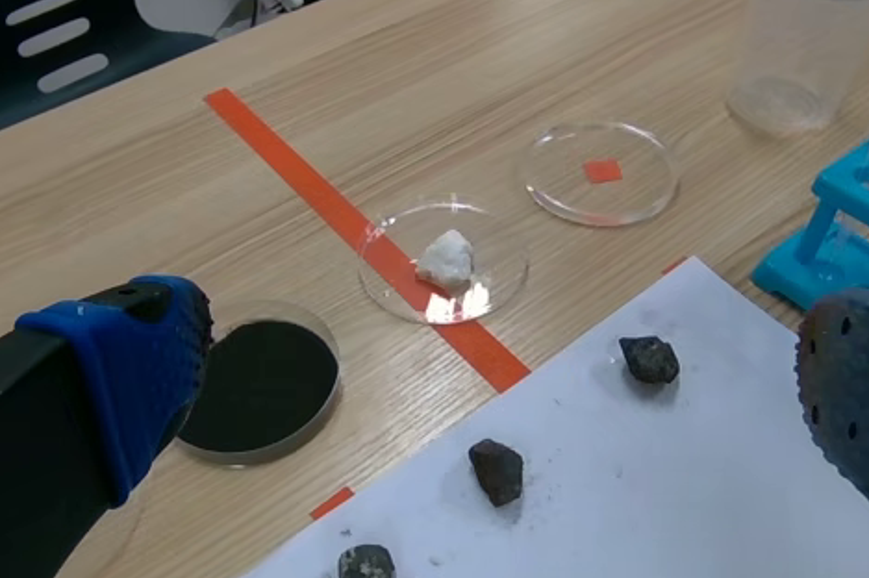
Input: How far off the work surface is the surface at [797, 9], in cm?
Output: Relative to the work surface, the height of the surface at [797, 9] is 7.7 cm.
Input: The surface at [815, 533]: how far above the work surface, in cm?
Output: The surface at [815, 533] is 0.0 cm above the work surface.
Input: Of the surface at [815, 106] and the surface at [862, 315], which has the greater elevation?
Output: Of the surface at [815, 106] and the surface at [862, 315], the surface at [862, 315] is higher.
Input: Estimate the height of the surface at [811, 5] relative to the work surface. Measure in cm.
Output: The surface at [811, 5] is 8.1 cm above the work surface.
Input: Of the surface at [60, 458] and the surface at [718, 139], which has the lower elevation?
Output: Of the surface at [60, 458] and the surface at [718, 139], the surface at [718, 139] is lower.
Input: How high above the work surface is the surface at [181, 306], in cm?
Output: The surface at [181, 306] is 20.9 cm above the work surface.
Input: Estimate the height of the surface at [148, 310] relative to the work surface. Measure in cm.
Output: Relative to the work surface, the height of the surface at [148, 310] is 21.3 cm.
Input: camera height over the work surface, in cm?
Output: The lens's height over the work surface is 28.8 cm.
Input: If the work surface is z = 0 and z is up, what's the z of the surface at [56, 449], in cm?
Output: The surface at [56, 449] is 21.7 cm above the work surface.
